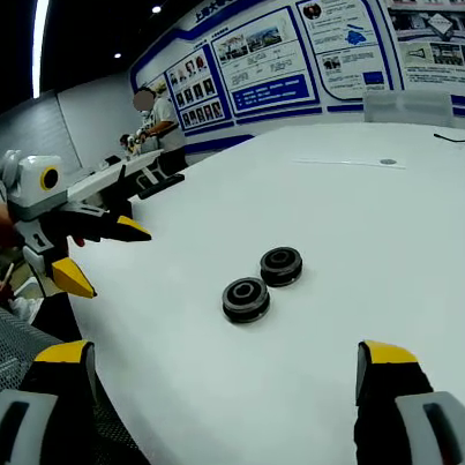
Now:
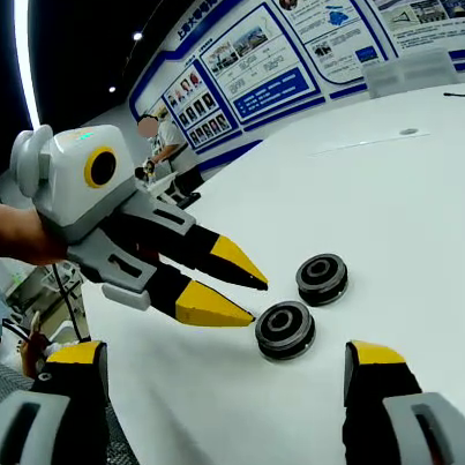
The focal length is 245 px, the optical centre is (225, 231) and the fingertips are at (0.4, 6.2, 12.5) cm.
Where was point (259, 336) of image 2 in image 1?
[224, 299]
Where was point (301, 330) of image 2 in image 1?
[258, 300]
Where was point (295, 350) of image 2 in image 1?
[252, 315]
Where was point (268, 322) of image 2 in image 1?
[233, 290]
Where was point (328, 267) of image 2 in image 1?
[287, 257]
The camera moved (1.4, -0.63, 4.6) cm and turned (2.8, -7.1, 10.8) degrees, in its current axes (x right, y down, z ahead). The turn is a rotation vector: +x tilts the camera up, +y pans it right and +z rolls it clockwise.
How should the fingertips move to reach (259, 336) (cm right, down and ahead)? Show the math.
Match in image 1: (224, 299)
Lens distortion: too large to triangulate
Estimated depth ≈ 16.2 cm
Right of the camera ≈ 2.4 cm
Down from the camera ≈ 7.5 cm
Offset = (right, down, depth) - fingertips = (2.4, 7.5, 16.2) - (0.4, 6.2, 12.5) = (2.0, 1.3, 3.7) cm
Is that point where the fingertips would close? no
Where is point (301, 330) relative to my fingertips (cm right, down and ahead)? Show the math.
Match in image 1: (258, 300)
Lens distortion: too large to triangulate
Estimated depth ≈ 14.7 cm
Right of the camera ≈ 5.0 cm
Down from the camera ≈ 6.5 cm
Offset = (right, down, depth) - fingertips = (5.0, 6.5, 14.7) - (0.4, 6.2, 12.5) = (4.6, 0.3, 2.2) cm
Is that point where the fingertips would close? no
